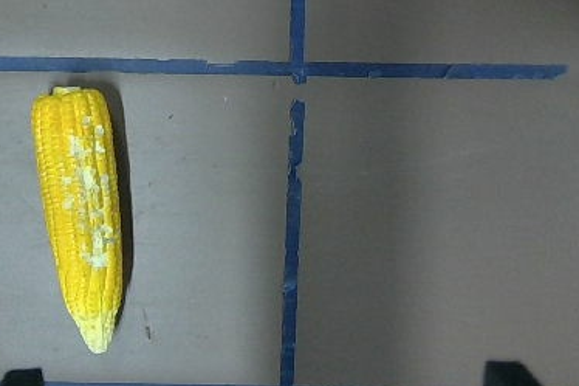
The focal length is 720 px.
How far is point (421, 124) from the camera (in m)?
0.498
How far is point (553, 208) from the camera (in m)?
0.506
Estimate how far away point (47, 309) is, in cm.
52.2
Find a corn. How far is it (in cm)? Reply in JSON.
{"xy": [68, 118], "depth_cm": 46.8}
